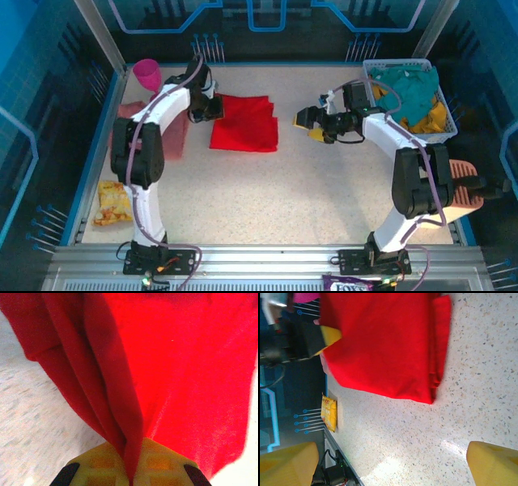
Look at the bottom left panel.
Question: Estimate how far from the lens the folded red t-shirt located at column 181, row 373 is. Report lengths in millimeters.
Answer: About 172 mm

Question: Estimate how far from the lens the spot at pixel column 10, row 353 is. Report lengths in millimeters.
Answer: About 122 mm

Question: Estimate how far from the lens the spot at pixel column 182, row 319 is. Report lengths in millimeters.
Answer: About 158 mm

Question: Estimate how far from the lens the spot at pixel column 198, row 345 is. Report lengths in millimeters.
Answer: About 174 mm

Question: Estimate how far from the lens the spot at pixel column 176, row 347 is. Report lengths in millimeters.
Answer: About 162 mm

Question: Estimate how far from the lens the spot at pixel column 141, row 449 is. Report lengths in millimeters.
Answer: About 74 mm

